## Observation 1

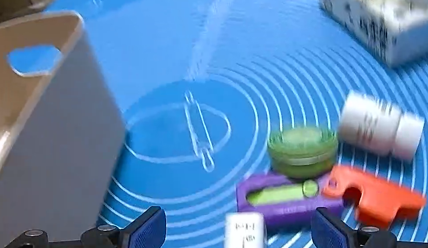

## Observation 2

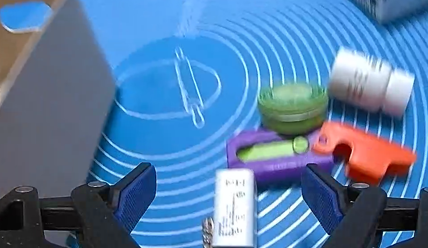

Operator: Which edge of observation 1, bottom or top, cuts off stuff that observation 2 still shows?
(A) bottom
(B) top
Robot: A
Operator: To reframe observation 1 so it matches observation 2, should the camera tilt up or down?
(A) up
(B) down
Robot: B
